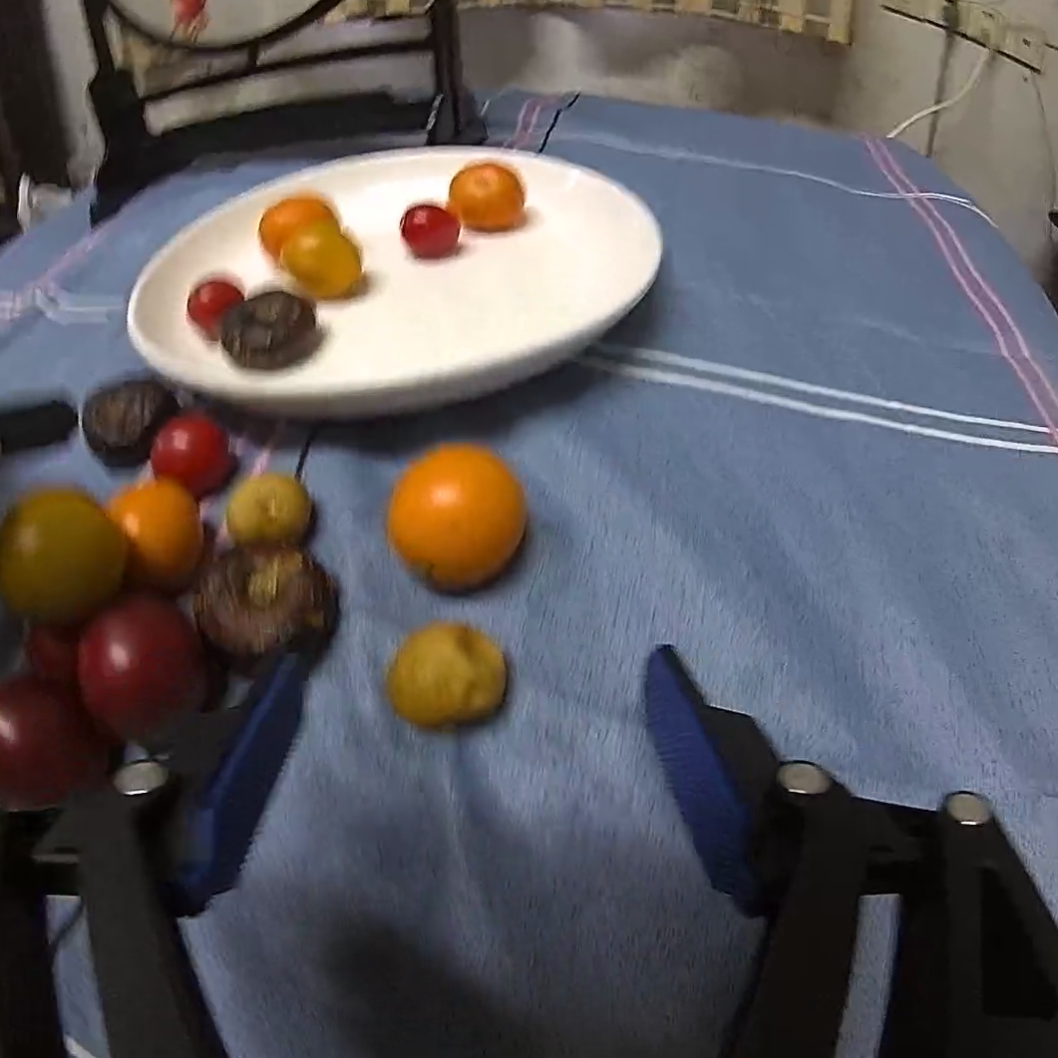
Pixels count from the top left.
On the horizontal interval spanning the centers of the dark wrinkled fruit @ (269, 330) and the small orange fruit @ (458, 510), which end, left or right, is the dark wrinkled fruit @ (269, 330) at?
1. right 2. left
2

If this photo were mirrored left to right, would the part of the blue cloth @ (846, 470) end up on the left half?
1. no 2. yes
2

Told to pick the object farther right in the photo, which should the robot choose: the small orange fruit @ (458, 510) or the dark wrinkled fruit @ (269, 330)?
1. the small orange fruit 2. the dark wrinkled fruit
1

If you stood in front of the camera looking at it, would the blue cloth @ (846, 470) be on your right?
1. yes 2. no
2

